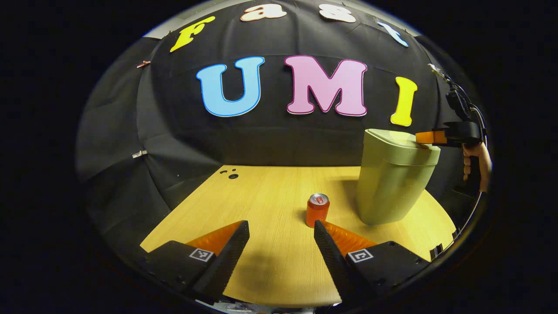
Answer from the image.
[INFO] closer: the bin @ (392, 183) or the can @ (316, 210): the bin
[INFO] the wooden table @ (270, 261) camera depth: 26.1 centimetres
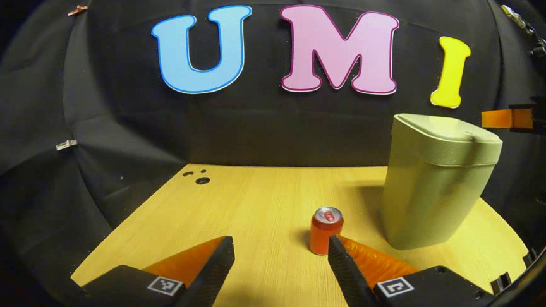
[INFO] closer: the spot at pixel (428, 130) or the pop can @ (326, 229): the spot at pixel (428, 130)
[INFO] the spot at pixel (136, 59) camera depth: 52.3 centimetres
